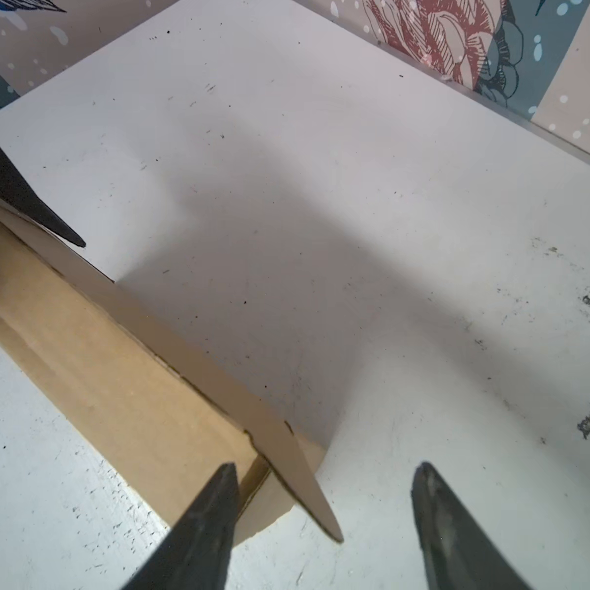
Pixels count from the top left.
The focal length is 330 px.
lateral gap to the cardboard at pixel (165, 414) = left: 0.07 m
